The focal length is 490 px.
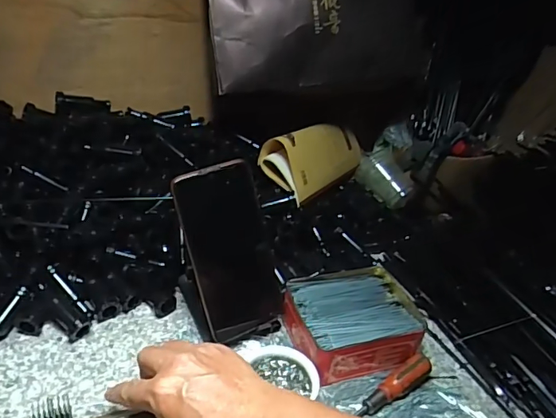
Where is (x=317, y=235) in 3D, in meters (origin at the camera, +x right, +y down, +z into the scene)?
(0.050, 0.034, 0.619)

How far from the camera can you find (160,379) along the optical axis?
347 mm

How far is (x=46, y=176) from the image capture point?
56.0 centimetres

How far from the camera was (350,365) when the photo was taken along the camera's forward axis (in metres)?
0.47

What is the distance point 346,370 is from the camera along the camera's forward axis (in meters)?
0.47

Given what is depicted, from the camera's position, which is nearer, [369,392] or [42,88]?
[369,392]

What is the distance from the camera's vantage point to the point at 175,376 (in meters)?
0.35

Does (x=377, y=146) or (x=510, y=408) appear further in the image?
(x=377, y=146)

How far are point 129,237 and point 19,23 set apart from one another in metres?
0.29

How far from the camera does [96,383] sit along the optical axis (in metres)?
0.44

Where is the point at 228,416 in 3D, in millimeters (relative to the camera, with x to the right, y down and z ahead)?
(-34, 140, 331)

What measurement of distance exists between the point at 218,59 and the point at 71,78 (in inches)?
7.86

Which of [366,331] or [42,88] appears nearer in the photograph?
[366,331]

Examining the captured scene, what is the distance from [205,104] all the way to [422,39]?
0.35 m

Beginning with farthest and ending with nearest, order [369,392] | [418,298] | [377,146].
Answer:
[377,146] > [418,298] > [369,392]

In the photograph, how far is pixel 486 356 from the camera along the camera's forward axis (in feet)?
1.63

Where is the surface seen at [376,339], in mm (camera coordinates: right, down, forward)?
(94, 124, 466)

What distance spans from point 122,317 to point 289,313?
175 millimetres

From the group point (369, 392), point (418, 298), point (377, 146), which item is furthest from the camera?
point (377, 146)

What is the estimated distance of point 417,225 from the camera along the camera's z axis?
2.293 feet

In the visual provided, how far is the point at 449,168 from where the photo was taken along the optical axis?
2.527 feet

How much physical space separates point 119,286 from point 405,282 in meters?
0.34

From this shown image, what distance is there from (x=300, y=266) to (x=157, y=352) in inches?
9.05
